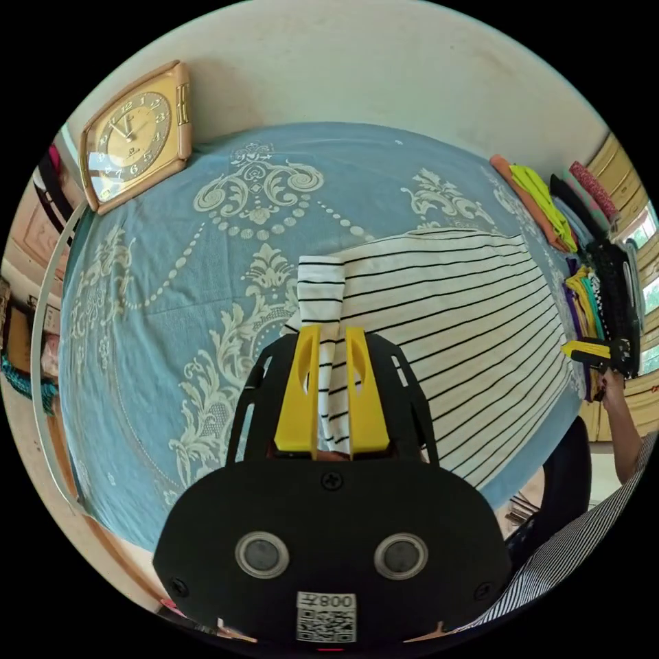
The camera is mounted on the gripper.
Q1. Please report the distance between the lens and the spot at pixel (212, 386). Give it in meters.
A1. The depth is 0.252 meters.

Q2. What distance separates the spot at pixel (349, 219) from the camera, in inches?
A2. It's about 13.5 inches away.

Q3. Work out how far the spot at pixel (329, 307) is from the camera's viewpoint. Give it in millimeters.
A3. Roughly 272 millimeters from the viewpoint.

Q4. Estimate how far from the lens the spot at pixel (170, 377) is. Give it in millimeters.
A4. Around 245 millimeters.

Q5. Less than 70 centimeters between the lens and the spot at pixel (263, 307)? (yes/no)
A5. Yes

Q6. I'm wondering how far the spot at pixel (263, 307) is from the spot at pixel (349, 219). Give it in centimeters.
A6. 24.2 centimeters

